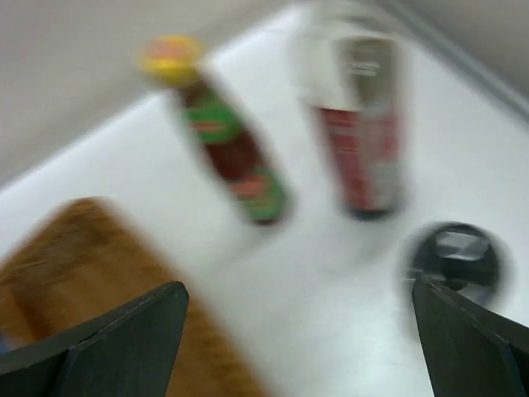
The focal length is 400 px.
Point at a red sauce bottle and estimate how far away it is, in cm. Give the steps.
Position in the image: (227, 142)
Endpoints: (200, 142), (239, 115)
Apparent size = √((239 − 200)² + (142 − 115)²) = 47 px
Actual size ≈ 3.3 cm
Distance from the camera = focal length × actual size / apparent size = 400 × 3.3 / 47 = 28.1 cm
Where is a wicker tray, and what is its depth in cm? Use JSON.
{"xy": [82, 266], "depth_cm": 41.0}
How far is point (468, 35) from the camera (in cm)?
45.6
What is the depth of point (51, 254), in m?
0.382
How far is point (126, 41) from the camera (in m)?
0.477
